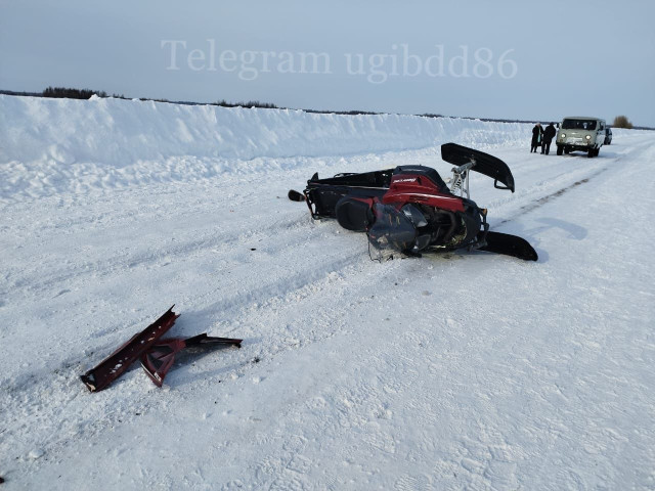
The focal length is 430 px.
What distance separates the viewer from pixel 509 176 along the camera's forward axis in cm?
530

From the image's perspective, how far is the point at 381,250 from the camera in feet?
17.9

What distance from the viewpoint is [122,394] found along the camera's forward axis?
2.79 metres

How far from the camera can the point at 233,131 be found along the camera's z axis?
15.3m

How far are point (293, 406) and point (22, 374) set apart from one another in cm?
182

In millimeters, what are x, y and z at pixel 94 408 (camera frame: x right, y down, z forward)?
(-1425, 999, 2654)

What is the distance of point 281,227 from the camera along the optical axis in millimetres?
6434

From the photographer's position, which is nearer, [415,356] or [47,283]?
[415,356]

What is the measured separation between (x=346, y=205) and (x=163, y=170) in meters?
6.47

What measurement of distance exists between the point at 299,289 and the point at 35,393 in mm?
2325

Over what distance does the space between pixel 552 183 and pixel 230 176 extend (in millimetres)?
8424

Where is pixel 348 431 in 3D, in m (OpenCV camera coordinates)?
(0.13, 1.11, 2.58)

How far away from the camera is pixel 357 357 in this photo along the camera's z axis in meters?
3.29

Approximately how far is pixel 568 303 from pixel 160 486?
397cm

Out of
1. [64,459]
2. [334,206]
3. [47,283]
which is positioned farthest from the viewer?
[334,206]

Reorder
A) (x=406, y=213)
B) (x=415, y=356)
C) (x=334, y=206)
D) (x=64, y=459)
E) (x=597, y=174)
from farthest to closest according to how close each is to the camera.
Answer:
(x=597, y=174) → (x=334, y=206) → (x=406, y=213) → (x=415, y=356) → (x=64, y=459)

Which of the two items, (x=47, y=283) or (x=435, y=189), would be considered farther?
(x=435, y=189)

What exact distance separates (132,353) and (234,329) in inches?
31.4

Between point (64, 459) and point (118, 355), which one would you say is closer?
point (64, 459)

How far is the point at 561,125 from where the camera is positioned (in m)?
20.8

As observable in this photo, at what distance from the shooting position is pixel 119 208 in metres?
6.97

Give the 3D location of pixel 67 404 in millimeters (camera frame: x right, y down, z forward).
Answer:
(-1610, 984, 2680)

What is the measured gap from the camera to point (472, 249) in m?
5.20
